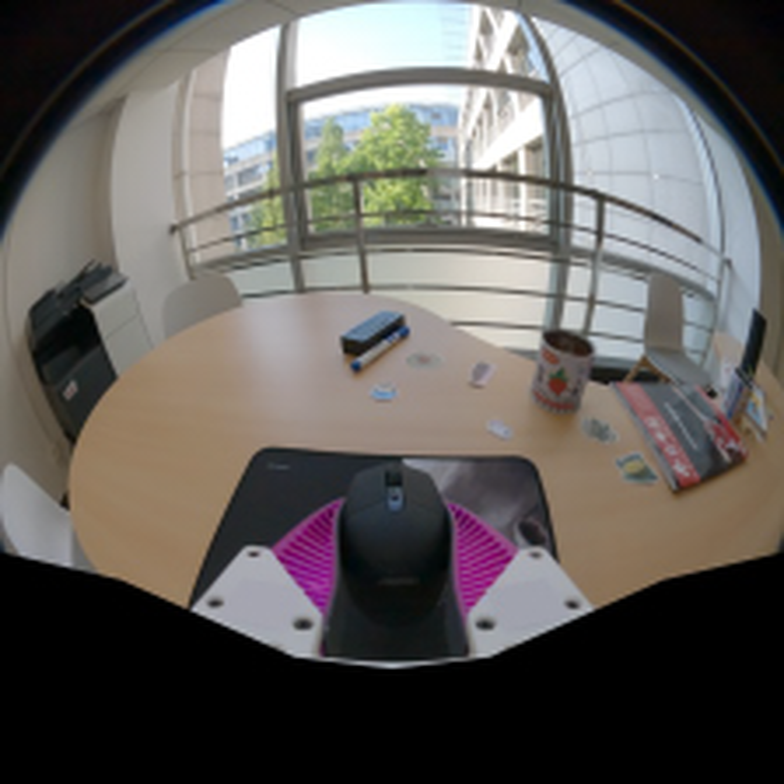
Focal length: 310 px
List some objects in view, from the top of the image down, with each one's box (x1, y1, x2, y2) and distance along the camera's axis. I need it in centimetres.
- white chair: [164, 273, 242, 336]; 103.4 cm
- blue marker: [350, 326, 410, 371]; 47.2 cm
- strawberry mug: [532, 329, 595, 413]; 30.5 cm
- small sticker: [406, 354, 444, 371]; 45.7 cm
- small sticker: [469, 360, 497, 388]; 42.5 cm
- small sticker: [371, 385, 396, 402]; 39.7 cm
- small sticker: [581, 416, 620, 444]; 31.3 cm
- small sticker: [486, 420, 514, 441]; 33.0 cm
- black mouse pad: [189, 448, 556, 606]; 27.5 cm
- small sticker: [616, 452, 658, 486]; 25.5 cm

